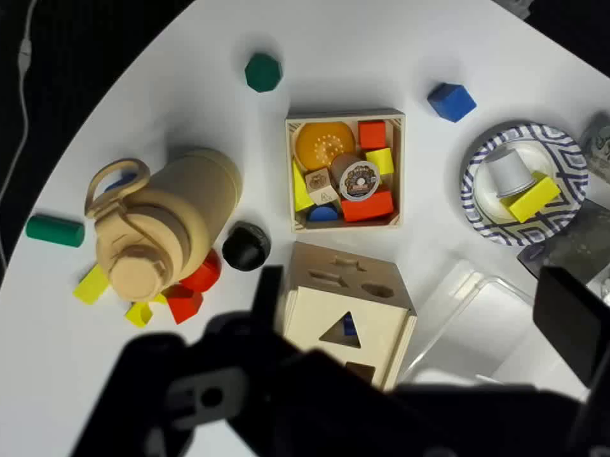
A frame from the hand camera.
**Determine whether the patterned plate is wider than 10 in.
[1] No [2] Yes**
1

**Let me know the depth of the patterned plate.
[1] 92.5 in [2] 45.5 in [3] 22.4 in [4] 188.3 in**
3

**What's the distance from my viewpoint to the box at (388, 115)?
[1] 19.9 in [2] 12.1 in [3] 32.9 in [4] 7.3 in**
1

